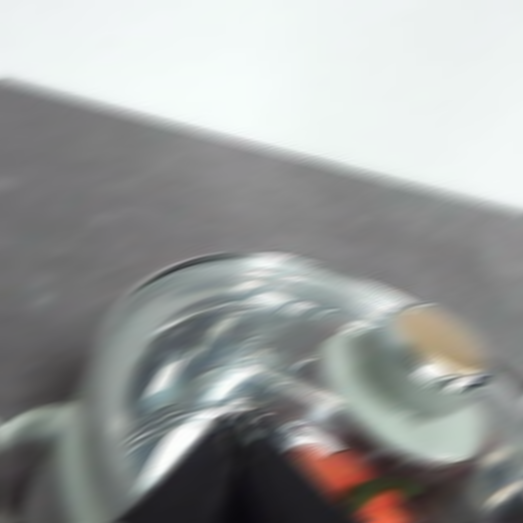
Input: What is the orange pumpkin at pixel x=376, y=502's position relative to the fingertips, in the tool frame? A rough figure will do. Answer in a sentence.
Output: Move the gripper 0.06m to the right, 0.13m down and 0.15m forward.
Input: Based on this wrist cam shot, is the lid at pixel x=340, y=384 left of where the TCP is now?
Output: Nope
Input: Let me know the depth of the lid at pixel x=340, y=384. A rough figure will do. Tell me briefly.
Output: Close to 0.28m.
